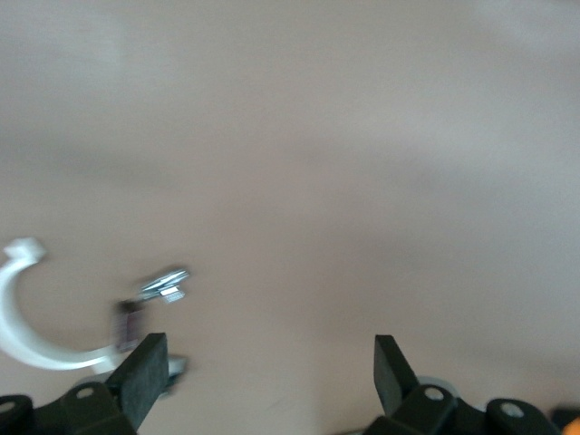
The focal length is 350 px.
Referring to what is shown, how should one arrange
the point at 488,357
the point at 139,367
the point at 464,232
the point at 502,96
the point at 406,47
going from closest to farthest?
the point at 139,367, the point at 406,47, the point at 502,96, the point at 464,232, the point at 488,357

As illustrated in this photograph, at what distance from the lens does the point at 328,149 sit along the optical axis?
42.0 centimetres

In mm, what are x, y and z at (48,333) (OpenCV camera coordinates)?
(-322, 149, 459)

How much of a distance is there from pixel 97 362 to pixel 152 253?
16.9cm

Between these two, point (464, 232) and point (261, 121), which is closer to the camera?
point (261, 121)

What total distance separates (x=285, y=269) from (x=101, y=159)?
256mm

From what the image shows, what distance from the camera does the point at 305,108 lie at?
40.2 cm

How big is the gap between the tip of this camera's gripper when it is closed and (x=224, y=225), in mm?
288

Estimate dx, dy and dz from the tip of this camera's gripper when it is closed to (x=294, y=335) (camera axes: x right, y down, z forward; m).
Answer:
(0.013, 0.101, 0.336)

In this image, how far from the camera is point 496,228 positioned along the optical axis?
0.48 metres

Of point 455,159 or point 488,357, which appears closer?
point 455,159

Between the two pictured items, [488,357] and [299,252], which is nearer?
[299,252]

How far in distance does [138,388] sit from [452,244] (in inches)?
17.77

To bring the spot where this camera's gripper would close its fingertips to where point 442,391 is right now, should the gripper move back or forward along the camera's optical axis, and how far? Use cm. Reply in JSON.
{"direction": "back", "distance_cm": 5.9}

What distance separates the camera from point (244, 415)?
538mm

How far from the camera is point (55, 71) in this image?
36.3 centimetres

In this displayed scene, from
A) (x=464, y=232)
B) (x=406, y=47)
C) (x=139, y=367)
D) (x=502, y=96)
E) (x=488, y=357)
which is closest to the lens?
(x=139, y=367)

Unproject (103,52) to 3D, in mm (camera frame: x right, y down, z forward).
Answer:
(-197, -176, 362)

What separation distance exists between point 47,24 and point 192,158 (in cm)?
18.8

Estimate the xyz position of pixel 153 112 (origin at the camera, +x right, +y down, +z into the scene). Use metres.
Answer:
(-0.154, -0.120, 0.386)

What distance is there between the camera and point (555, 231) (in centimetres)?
49.1

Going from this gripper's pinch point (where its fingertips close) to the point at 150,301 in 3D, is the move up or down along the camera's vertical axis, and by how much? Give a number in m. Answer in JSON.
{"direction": "down", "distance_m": 0.043}

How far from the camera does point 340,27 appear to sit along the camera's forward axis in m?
0.38

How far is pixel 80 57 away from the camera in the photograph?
36.1cm

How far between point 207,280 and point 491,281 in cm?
40.3

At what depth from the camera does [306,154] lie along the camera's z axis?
41.9 cm

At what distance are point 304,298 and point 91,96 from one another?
1.155 ft
